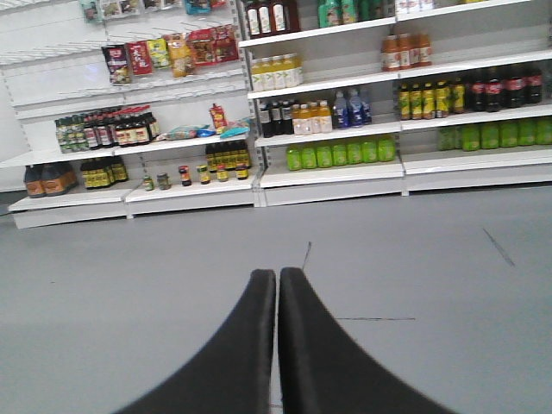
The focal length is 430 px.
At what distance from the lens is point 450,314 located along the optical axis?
1.52 m

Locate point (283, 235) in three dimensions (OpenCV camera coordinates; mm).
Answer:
(54, 218, 2315)

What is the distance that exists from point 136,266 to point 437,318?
58.05 inches

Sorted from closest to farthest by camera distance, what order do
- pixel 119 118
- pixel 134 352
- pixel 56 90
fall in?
1. pixel 134 352
2. pixel 119 118
3. pixel 56 90

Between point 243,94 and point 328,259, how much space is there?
4.611 ft

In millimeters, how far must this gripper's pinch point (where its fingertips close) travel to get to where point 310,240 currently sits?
2114

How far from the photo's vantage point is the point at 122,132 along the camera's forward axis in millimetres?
2820

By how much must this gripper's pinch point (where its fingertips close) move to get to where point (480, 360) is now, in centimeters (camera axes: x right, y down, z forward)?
(63.0, 47.4, 118.7)

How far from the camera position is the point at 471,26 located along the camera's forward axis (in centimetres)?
250.8

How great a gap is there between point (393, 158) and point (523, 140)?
2.459ft

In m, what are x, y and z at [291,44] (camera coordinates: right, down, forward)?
(0.117, -0.953, 2.700)

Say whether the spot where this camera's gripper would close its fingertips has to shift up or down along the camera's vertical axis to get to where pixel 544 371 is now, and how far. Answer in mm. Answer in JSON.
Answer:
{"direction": "down", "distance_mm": 478}

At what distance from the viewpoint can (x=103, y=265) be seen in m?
2.31

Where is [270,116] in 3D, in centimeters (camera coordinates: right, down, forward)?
(-1.9, -49.6, 269.9)

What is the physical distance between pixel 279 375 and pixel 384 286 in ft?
5.65

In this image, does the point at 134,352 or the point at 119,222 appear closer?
the point at 134,352

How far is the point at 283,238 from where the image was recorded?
7.489ft

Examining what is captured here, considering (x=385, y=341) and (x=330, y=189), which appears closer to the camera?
(x=385, y=341)

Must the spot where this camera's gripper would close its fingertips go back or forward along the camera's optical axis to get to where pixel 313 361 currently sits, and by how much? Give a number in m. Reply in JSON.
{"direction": "back", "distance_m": 0.047}

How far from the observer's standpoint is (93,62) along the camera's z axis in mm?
2977

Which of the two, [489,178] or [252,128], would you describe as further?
[252,128]

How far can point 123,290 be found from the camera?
202.9cm

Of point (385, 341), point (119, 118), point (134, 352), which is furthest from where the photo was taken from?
point (119, 118)

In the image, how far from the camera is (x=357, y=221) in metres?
2.35

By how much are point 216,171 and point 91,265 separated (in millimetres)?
997

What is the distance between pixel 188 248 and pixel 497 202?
1.68m

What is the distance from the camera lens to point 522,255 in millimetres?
1801
